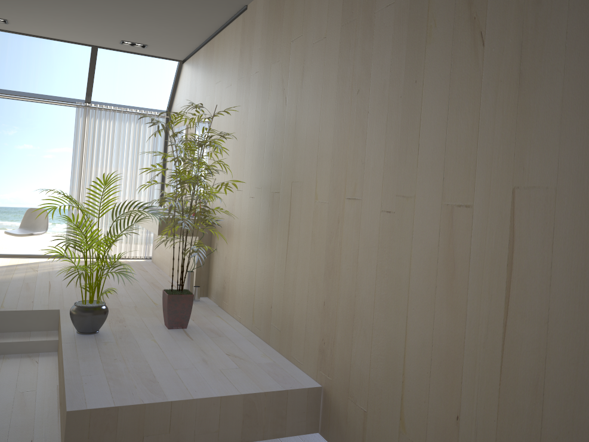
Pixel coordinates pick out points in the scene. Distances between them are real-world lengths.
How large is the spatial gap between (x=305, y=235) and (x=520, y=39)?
72.5 inches

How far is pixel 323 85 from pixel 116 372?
2.09 meters

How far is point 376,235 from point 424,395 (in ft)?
2.53

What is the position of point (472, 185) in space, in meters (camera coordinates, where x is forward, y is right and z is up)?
(2.07, 0.70, 0.14)

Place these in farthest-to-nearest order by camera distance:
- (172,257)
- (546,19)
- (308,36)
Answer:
(172,257) > (308,36) > (546,19)

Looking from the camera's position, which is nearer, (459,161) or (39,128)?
(459,161)

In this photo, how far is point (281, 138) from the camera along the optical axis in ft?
12.5

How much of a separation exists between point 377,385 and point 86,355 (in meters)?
1.83

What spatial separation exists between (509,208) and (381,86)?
105 cm

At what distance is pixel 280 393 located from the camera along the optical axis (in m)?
2.99

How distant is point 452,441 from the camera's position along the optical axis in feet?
7.00

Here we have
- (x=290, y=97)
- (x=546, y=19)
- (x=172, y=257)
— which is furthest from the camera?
(x=172, y=257)

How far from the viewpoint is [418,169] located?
2377 mm

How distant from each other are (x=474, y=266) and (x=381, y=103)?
1.02 meters

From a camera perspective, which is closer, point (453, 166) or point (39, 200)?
point (453, 166)

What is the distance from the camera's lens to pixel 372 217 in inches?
106

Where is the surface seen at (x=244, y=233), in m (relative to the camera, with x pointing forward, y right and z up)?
(4.43, -0.42, -0.11)

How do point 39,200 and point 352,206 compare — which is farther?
point 39,200

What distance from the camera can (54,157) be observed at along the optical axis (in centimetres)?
1626

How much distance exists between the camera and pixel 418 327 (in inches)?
92.1

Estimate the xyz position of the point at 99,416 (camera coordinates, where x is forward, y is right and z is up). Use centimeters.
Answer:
(259, -93, -93)

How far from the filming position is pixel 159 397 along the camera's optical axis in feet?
9.07

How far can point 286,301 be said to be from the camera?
3.60m
